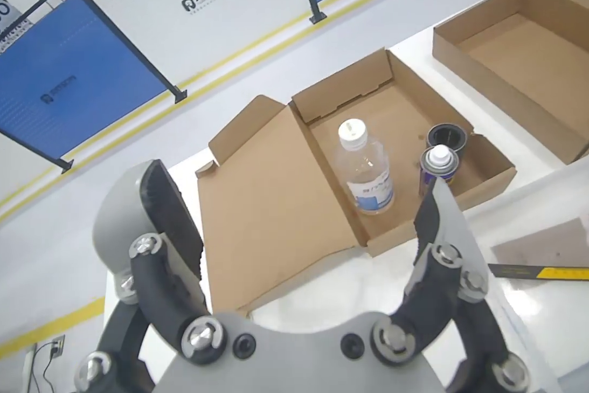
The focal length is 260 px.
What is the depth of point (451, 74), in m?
0.49
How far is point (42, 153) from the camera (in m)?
2.45
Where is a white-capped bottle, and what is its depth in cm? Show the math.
Position in the image: (361, 159)
Edges: (341, 177), (386, 154)
Size in the image = √((386 - 341)² + (177 - 154)²) = 51 px
Physical size ≈ 6.1 cm
Depth = focal length × physical size / size in the image = 260 × 6.1 / 51 = 31.1 cm
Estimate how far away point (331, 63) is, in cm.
187.1
